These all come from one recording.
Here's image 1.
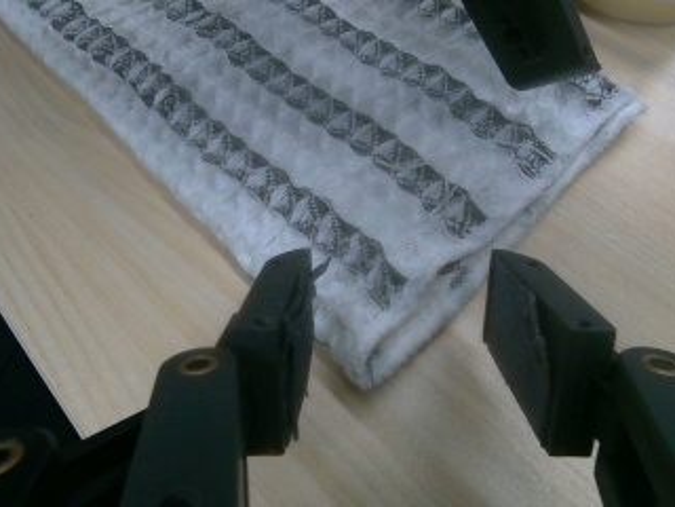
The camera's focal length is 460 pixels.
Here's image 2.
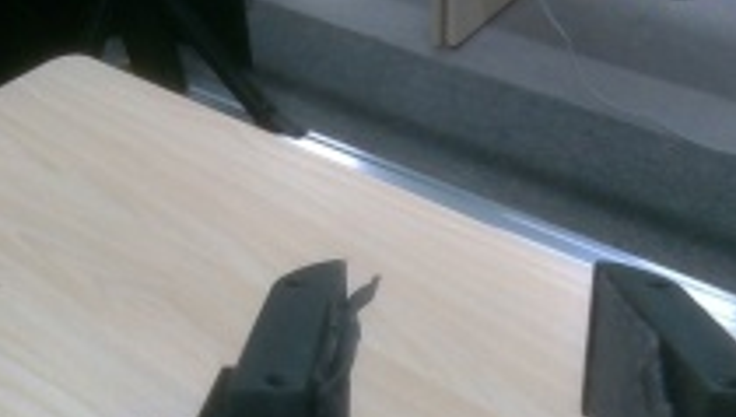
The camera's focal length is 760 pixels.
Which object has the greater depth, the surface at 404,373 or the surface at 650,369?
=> surface at 404,373
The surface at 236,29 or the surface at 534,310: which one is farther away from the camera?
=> surface at 236,29
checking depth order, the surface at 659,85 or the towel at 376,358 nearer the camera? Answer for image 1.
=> towel at 376,358
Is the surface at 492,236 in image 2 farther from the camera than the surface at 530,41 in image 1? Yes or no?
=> Yes
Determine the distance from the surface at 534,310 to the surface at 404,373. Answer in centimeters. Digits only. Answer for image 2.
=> 8.3
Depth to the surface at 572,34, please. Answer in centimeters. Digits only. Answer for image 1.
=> 11.2
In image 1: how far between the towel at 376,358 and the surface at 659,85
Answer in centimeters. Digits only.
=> 14.6
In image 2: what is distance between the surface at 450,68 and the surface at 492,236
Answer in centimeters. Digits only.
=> 136.4
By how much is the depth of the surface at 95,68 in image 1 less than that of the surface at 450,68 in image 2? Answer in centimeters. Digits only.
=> 160.7
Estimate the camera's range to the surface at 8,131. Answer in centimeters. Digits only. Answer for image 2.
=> 58.2
